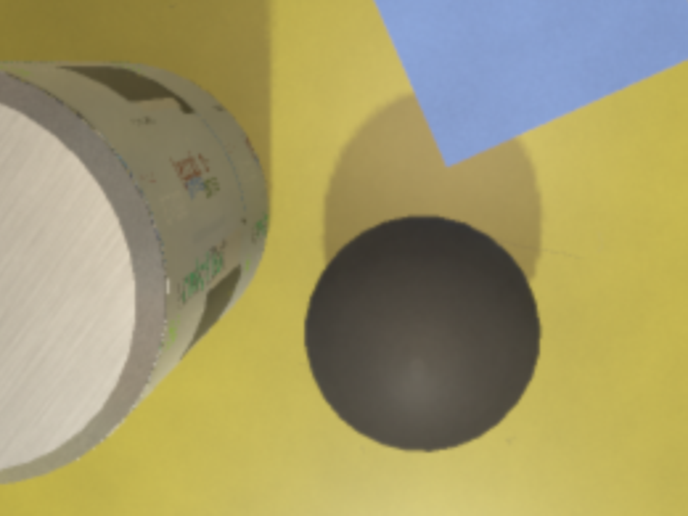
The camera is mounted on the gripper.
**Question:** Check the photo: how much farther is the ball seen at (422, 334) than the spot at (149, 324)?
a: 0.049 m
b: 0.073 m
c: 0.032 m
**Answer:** a

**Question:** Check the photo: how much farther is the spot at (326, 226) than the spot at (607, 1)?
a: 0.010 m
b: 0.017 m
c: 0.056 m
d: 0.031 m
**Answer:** c

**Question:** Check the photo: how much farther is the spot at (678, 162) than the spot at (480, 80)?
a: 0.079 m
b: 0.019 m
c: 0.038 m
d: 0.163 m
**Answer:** c

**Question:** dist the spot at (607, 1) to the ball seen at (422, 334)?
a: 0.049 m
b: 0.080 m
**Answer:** b

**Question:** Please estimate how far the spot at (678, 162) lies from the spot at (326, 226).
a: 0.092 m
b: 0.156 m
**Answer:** a

